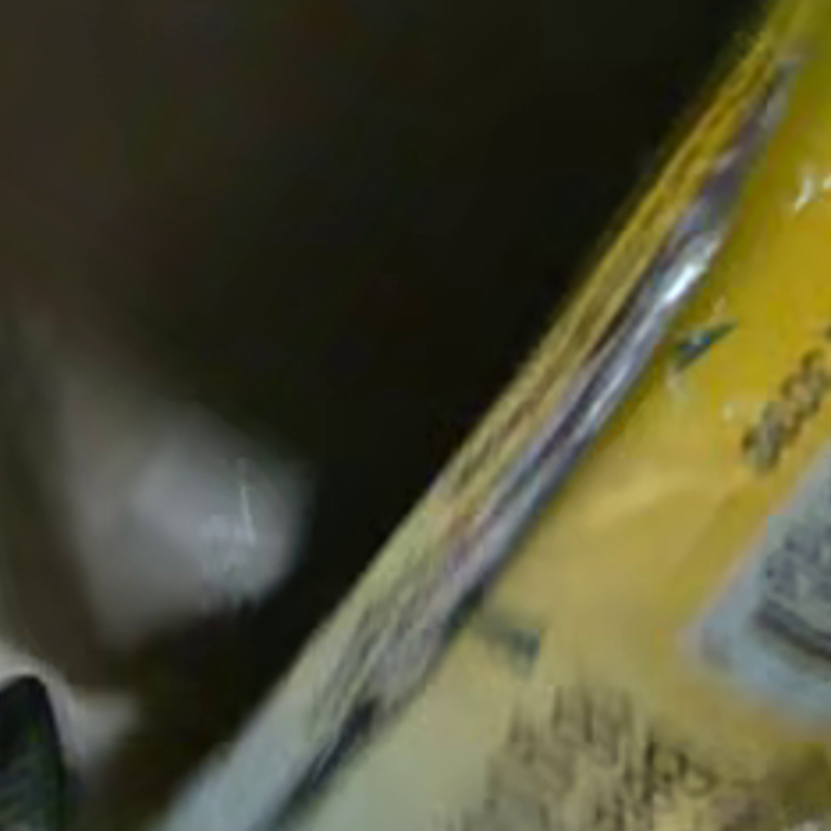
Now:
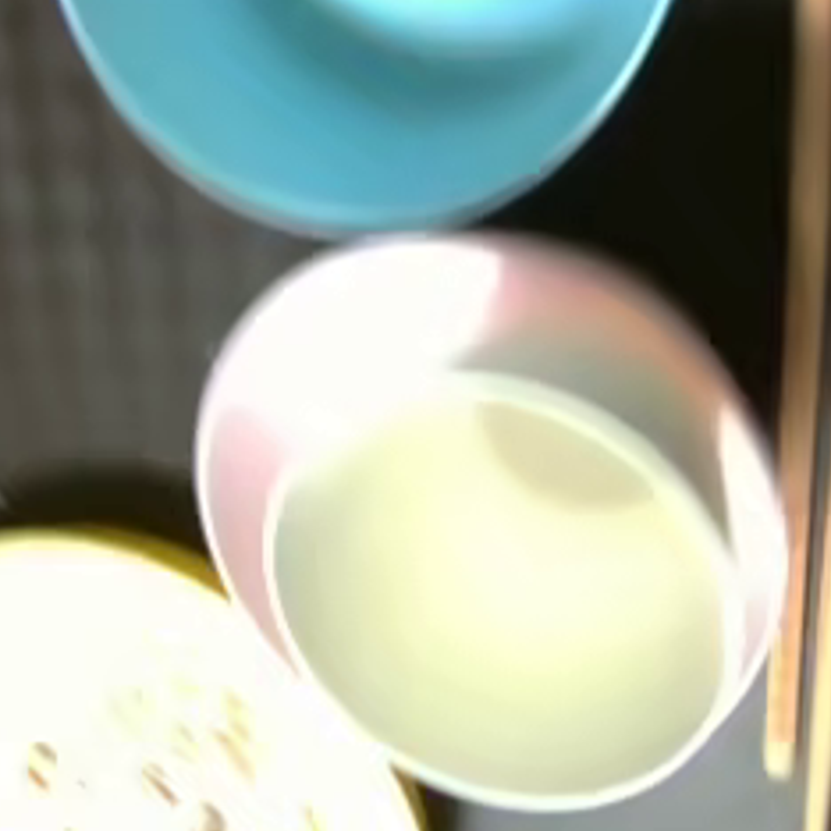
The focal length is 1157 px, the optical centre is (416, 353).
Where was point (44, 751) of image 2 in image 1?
out of view
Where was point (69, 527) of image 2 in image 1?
out of view
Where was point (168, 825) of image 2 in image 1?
out of view
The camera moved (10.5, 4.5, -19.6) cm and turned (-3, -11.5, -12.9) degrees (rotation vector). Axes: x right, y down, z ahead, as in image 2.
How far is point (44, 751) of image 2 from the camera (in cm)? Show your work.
In image 1: out of view, so can't triangulate
Estimated depth ≈ 36.3 cm
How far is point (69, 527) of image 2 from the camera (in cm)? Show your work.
In image 1: out of view, so can't triangulate
Estimated depth ≈ 32.8 cm
